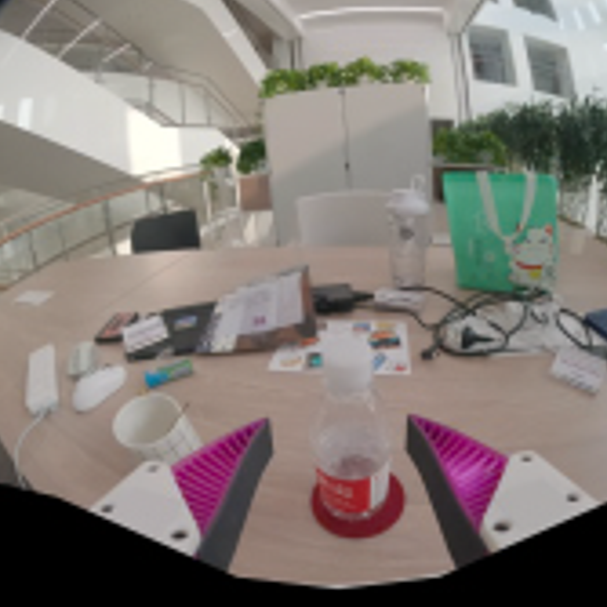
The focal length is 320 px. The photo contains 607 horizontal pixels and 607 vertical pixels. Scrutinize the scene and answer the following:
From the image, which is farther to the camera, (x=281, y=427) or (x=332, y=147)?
(x=332, y=147)

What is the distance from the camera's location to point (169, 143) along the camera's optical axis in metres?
4.053

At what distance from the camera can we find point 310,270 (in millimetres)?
820

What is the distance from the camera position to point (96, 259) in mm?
1375

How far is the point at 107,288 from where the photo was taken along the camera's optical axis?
91.8cm

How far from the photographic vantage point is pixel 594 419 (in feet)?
0.802

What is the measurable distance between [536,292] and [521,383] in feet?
0.953

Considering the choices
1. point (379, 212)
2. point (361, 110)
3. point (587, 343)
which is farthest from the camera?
point (361, 110)

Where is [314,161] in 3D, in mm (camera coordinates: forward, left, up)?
(2733, -75, 1307)

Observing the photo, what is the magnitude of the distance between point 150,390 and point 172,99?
5168 millimetres

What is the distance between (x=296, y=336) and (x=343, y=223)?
669 mm

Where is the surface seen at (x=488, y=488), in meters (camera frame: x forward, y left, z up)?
(0.075, -0.057, -0.060)

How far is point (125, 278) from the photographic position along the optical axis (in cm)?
99.1

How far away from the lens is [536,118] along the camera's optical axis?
2.618 m

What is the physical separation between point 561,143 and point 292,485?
405.1 centimetres

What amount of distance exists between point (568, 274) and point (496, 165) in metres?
2.385

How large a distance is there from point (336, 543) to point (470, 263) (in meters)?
0.576

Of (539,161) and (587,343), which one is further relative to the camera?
(539,161)

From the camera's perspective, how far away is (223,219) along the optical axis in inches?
139.84

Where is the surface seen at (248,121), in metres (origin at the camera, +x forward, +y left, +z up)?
(5.734, 1.225, 3.725)

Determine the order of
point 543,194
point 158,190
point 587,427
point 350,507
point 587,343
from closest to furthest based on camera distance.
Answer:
point 350,507
point 587,427
point 587,343
point 543,194
point 158,190

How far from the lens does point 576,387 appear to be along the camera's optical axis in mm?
305

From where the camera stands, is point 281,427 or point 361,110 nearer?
point 281,427
